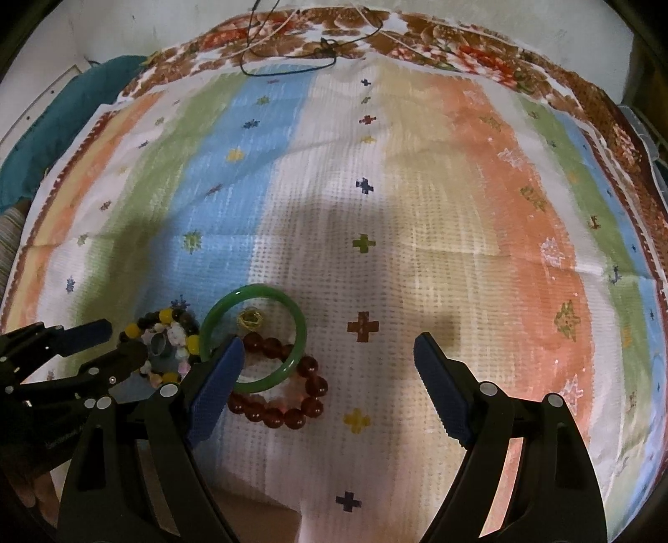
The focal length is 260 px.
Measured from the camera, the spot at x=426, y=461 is 11.9 centimeters away.
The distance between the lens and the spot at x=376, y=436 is 12.8 centimeters.
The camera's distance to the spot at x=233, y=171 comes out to 22.8 centimeters.
